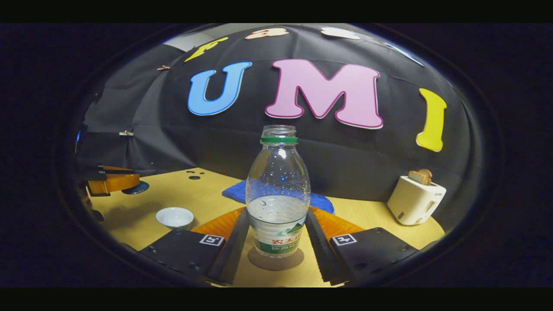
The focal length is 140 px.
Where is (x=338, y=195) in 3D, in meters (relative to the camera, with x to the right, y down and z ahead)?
(0.274, 0.124, 0.549)

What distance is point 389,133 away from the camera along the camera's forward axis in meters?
0.406

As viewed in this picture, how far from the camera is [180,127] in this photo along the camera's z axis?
0.645 metres

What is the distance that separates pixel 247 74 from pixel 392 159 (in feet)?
2.469

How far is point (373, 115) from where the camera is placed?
1.317 feet

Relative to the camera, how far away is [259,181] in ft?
0.391

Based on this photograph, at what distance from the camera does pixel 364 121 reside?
424mm

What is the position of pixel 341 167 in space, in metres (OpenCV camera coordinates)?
(0.267, -0.006, 0.512)

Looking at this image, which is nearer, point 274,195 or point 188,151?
point 274,195

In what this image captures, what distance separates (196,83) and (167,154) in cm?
49.7

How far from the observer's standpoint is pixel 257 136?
584 mm

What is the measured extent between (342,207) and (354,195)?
119mm

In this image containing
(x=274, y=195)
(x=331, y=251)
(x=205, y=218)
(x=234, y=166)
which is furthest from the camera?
(x=234, y=166)

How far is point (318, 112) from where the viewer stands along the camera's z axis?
1.547 ft

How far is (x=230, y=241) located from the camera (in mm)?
82

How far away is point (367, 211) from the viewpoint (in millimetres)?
425

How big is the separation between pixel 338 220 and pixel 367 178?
19.65 inches

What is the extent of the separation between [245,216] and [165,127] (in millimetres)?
842

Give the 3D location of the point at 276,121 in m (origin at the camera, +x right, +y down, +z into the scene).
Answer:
(0.012, -0.214, 0.536)

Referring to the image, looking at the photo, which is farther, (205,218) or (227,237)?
(205,218)

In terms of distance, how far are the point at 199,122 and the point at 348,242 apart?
797mm

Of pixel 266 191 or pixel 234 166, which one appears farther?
pixel 234 166

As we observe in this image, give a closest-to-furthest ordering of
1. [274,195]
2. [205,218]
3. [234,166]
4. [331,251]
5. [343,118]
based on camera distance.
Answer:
[331,251]
[274,195]
[205,218]
[343,118]
[234,166]
